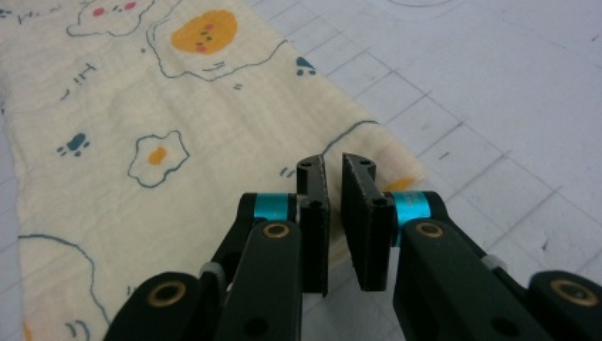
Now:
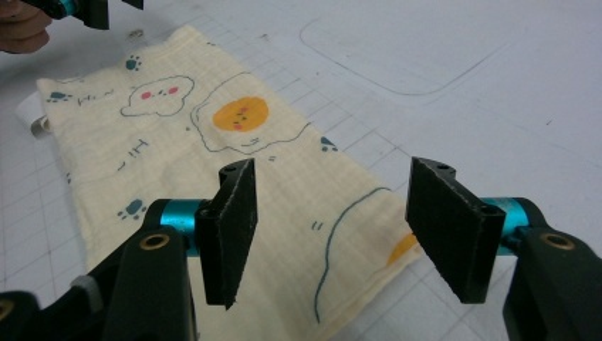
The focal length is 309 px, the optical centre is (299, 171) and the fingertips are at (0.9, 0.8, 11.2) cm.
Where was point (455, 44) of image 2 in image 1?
out of view
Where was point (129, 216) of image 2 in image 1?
[70, 152]
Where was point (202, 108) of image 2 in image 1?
[160, 26]
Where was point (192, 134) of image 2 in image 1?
[147, 57]
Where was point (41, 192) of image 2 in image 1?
out of view
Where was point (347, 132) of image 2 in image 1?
[333, 53]
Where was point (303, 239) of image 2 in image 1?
[268, 185]
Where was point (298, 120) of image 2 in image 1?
[272, 36]
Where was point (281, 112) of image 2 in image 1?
[252, 28]
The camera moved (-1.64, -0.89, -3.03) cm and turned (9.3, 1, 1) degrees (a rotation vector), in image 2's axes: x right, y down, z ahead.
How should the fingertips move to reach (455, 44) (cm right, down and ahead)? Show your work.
Match in image 1: out of view, so can't triangulate
Depth ≈ 22.7 cm
Right of the camera = (x - centre x) · depth / focal length = (455 - 299) · 22.7 / 309 = 11.5 cm
Down from the camera = (y - centre y) · depth / focal length = (44 - 171) · 22.7 / 309 = -9.3 cm
Offset = (right, down, depth) - fingertips = (11.5, -9.3, 22.7) - (0.9, 0.8, 11.2) = (10.6, -10.1, 11.5) cm
Between the fingers? no
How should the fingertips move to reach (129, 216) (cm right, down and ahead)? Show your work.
Match in image 1: (70, 152)
Lens distortion: small
With the camera's turn undone = (70, 152) rotated by (-9.3, -1, -1) degrees = (61, 206)
Parallax in x = 61 - 129 = -68 px
Pixels from centre = 61 - 299 = -238 px
Depth = (focal length · move right - pixels from centre · move ahead) / parallax = (309 · (-1.64) - (-238) · (-3.03)) / (-68) = (-506.76 - 721.14) / (-68) = -1227.9 / (-68) = 18.1 cm
Right of the camera = (x - centre x) · depth / focal length = (129 - 299) · 18.1 / 309 = -10.0 cm
Down from the camera = (y - centre y) · depth / focal length = (216 - 171) · 18.1 / 309 = 2.6 cm
Offset = (right, down, depth) - fingertips = (-10.0, 2.6, 18.1) - (0.9, 0.8, 11.2) = (-10.9, 1.8, 6.9) cm
Between the fingers? no
